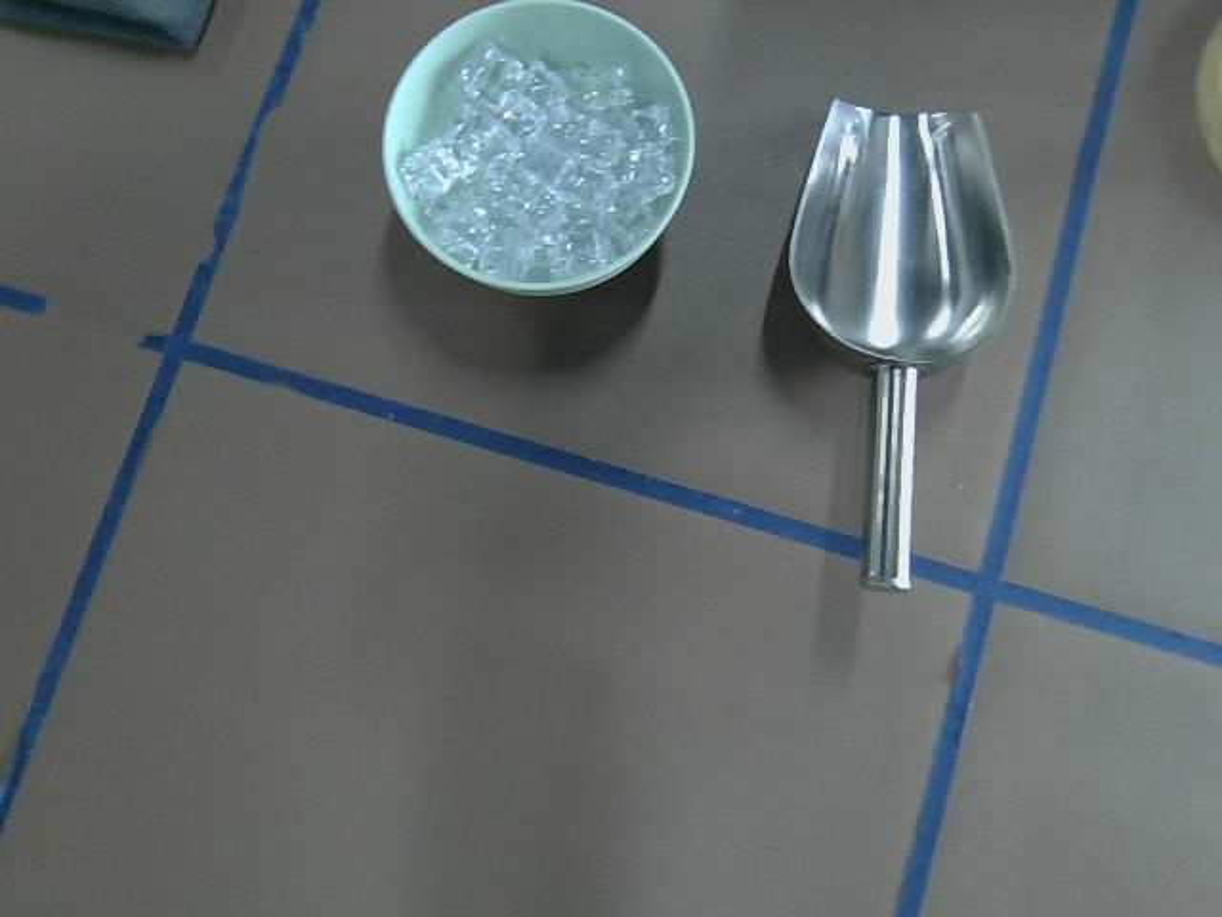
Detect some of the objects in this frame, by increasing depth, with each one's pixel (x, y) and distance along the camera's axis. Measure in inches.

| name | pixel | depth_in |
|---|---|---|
| metal scoop | [900, 251] | 15.3 |
| light green bowl | [564, 33] | 15.9 |

